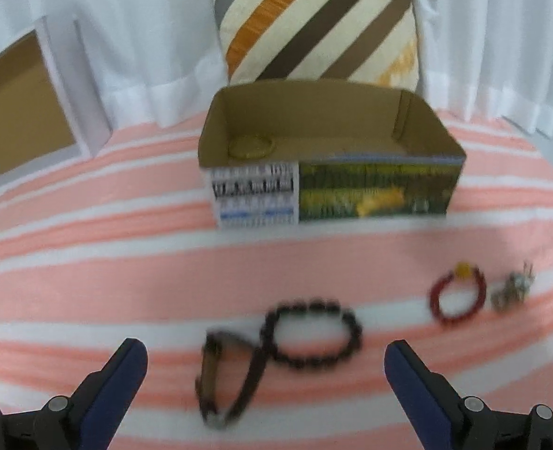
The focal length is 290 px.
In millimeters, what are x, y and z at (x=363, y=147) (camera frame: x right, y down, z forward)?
(131, -119, 415)

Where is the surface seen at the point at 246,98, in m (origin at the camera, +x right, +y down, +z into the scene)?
(-0.041, -0.182, 0.388)

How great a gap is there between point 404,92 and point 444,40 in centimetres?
26.3

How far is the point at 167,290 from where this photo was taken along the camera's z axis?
253 mm

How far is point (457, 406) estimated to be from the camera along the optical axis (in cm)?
5.8

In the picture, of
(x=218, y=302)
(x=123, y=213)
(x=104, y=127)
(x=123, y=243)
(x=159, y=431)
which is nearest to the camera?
(x=159, y=431)

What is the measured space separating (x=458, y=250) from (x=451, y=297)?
6.6 cm

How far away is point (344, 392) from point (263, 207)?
18.4 centimetres

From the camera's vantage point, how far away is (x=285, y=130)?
1.408 ft

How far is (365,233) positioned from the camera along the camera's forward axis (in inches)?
11.50

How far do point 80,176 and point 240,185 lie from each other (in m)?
0.36

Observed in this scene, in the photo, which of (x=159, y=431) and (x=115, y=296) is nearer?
(x=159, y=431)

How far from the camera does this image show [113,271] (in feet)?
0.89

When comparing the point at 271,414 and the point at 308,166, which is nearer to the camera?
the point at 271,414

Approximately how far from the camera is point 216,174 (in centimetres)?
25.3

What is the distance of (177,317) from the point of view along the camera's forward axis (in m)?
0.23

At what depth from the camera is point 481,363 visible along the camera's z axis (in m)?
0.18

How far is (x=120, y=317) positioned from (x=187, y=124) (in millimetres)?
395

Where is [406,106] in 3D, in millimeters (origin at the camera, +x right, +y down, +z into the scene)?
(197, -184, 385)

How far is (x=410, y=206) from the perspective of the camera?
0.964ft

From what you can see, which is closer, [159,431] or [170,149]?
[159,431]

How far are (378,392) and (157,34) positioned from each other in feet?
1.90

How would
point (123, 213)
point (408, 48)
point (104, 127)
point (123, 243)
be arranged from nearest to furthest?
point (123, 243)
point (123, 213)
point (408, 48)
point (104, 127)
